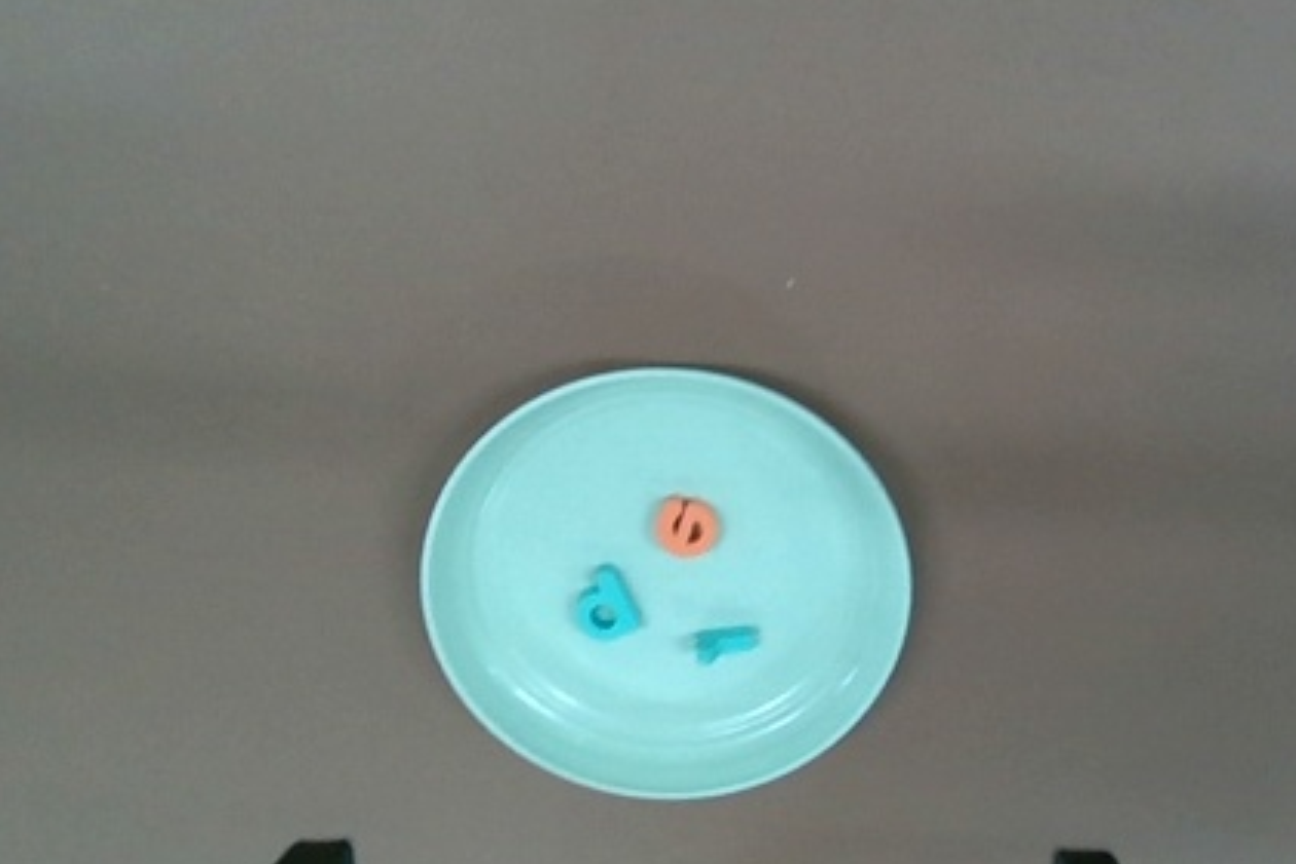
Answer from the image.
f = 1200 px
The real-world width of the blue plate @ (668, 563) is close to 19.8 cm.
